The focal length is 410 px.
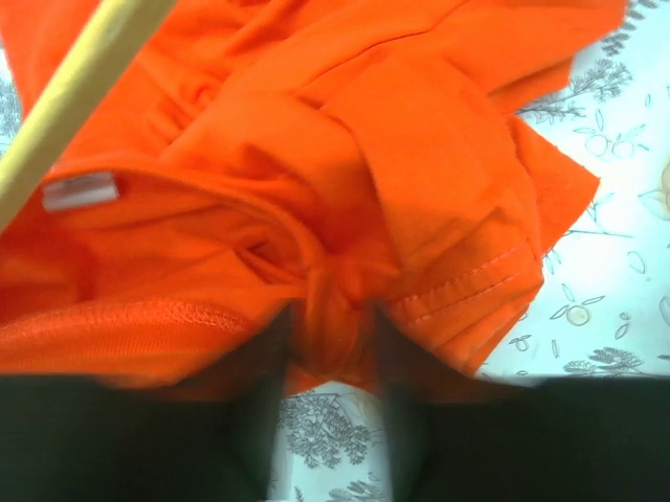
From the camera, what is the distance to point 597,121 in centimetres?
18.0

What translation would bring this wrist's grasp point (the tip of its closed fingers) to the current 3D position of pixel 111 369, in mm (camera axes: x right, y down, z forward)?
(-81, 23, 0)

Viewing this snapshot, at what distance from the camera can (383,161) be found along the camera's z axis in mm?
128

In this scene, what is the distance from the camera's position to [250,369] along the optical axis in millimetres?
83

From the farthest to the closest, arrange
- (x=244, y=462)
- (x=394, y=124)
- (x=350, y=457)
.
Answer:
(x=350, y=457) > (x=394, y=124) > (x=244, y=462)

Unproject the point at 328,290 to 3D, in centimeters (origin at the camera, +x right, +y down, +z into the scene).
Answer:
(-0.3, 1.2, 14.4)

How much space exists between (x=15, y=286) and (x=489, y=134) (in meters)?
0.196

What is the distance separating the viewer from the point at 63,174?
15.0cm

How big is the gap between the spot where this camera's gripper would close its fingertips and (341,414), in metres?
0.101

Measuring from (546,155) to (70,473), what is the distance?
0.178 meters

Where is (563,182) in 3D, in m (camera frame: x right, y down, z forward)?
(0.093, -0.030, 0.165)

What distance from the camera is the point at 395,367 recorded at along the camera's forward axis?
0.085 metres

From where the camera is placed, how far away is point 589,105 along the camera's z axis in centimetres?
18.0

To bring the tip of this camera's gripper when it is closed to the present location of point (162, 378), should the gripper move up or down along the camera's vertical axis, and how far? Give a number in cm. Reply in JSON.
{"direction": "down", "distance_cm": 2.6}

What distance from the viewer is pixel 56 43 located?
24.4 cm

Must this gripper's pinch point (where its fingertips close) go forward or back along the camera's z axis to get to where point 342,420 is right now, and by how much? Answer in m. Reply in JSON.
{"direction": "forward", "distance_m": 0.075}

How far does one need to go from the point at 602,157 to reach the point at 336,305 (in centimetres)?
13.7

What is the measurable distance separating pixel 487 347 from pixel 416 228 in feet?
0.211

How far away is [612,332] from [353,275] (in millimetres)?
128

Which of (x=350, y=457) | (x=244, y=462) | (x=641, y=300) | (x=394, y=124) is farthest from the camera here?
(x=350, y=457)

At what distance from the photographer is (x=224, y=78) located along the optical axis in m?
0.212

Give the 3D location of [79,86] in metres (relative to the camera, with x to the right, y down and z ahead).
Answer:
(-0.053, -0.035, 0.084)

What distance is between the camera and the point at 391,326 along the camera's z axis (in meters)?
0.113

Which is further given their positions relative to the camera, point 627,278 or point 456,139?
point 627,278

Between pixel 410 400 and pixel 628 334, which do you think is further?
pixel 628 334

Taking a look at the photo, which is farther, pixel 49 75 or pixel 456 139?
pixel 49 75

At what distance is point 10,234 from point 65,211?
22mm
